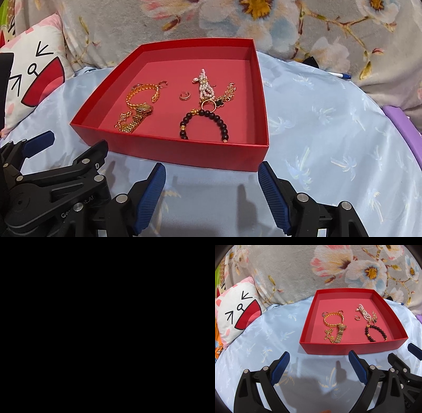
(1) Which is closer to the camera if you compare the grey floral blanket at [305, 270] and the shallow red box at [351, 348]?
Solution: The shallow red box.
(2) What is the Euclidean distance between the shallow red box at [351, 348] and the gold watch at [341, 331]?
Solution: 2.6 inches.
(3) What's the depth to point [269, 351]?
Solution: 7.0 inches.
